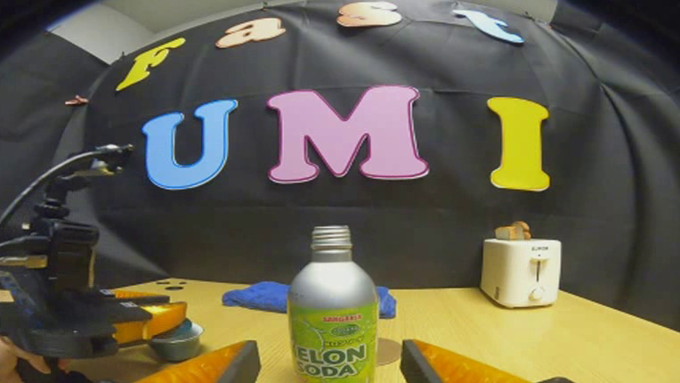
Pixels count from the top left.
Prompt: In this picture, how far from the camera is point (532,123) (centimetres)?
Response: 61.4 cm

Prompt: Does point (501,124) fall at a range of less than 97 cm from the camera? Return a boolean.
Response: true

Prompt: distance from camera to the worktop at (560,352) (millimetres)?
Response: 244 mm

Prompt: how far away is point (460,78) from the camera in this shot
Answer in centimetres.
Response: 65.7 cm

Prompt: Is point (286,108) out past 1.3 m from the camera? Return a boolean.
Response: false

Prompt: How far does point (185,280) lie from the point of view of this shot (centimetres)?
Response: 73.3 cm

